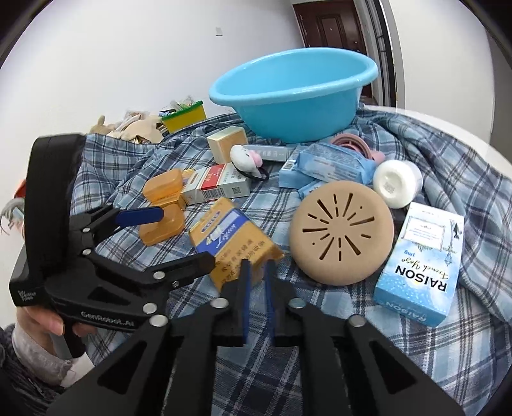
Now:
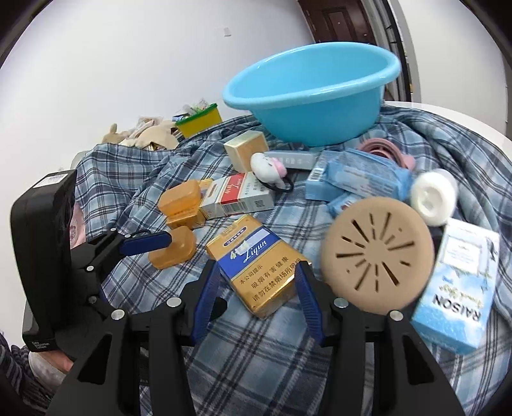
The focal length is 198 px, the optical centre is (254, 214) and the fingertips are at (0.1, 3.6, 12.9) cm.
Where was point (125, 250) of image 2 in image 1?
[121, 219]
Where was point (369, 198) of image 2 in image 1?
[334, 182]
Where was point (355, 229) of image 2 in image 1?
[320, 207]
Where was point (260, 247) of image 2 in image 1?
[230, 230]
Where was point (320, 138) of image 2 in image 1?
[297, 135]
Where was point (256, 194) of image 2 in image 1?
[233, 181]
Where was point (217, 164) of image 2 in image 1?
[199, 157]
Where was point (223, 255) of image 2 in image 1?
[200, 241]
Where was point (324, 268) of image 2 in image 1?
[292, 243]
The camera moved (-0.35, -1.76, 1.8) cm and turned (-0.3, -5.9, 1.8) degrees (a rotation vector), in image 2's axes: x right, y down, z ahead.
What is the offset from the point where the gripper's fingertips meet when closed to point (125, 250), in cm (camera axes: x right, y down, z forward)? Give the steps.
Same point in image 1: (121, 219)
Lens distortion: too large to triangulate
Depth ≈ 16.5 cm
Right of the camera ≈ -12.9 cm
Down from the camera ≈ 3.5 cm
Offset = (right, down, depth) − fingertips = (-12.9, 3.5, 16.5) − (0.1, 3.6, 12.9) = (-13.0, -0.1, 3.6) cm
Between the fingers? no
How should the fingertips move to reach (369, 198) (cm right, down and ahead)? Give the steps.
Same point in image 1: (334, 182)
Lens distortion: noticeable, but triangulation still works here
Corrected for the turn = (334, 182) rotated by (0.3, 5.9, -1.8) degrees = (358, 176)
Shift in y = 176 − 198 = -22 px
Pixels from centre = 176 − 214 = -38 px
Depth = (focal length × move down − pixels from centre × move ahead) / shift = (198 × (-1.76) − (-38) × 1.8) / (-22) = (-348.48 − (-68.4)) / (-22) = -280.08 / (-22) = 12.7 cm
Right of the camera ≈ 8.5 cm
Down from the camera ≈ -1.2 cm
Offset = (right, down, depth) − fingertips = (8.5, -1.2, 12.7) − (0.1, 3.6, 12.9) = (8.4, -4.8, -0.2) cm
Between the fingers? no
